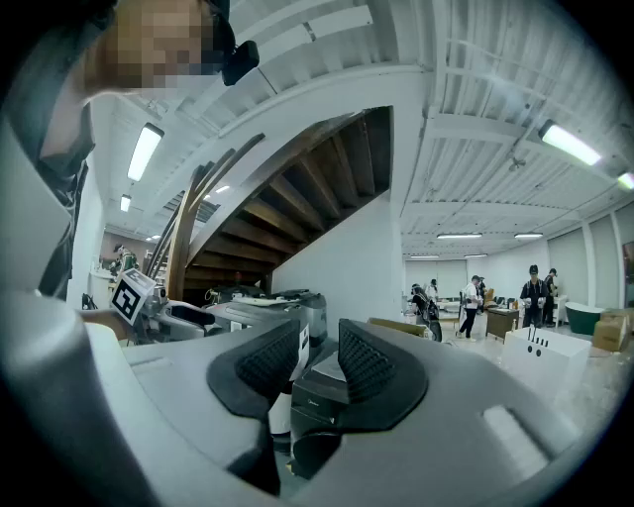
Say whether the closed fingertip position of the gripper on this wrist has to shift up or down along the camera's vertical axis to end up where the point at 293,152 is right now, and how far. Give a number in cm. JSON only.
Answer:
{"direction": "up", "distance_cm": 68.7}

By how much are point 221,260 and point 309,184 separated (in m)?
1.257

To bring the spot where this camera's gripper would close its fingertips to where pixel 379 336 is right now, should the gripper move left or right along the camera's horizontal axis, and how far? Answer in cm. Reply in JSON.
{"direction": "right", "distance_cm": 4.1}

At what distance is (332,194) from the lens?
1.580 metres

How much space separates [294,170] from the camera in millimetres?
1063

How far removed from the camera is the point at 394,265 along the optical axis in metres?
1.712

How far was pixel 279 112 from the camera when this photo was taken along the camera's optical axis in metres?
0.791

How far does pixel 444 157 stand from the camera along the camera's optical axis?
3.996 ft

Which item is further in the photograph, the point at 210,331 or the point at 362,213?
the point at 362,213

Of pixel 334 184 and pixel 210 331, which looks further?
pixel 334 184

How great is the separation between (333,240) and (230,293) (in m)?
1.424

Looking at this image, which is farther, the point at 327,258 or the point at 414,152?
the point at 327,258

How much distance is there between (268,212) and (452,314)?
5943 millimetres

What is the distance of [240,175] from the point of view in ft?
4.643

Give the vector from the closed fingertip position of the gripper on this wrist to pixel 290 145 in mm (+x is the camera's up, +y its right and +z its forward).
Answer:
(767, -185, 804)

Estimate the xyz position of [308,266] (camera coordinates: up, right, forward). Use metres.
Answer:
(-0.262, -0.135, 2.026)

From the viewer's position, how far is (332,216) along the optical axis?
1.880 metres

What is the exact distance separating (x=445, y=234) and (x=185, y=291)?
476.7 cm

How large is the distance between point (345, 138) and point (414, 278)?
491.0cm

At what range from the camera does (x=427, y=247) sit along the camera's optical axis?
12.476 feet

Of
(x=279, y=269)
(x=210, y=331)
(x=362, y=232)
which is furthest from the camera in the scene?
(x=279, y=269)

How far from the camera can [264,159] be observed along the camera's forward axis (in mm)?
1226

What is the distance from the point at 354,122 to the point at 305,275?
69.98 inches

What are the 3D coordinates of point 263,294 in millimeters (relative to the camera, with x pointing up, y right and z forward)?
(-635, -749, 1902)

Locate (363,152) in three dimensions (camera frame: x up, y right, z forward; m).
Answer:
(0.842, 0.392, 1.154)

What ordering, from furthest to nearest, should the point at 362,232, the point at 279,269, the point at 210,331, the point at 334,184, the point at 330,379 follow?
the point at 279,269
the point at 362,232
the point at 334,184
the point at 210,331
the point at 330,379

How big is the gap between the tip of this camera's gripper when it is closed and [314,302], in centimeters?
146.1
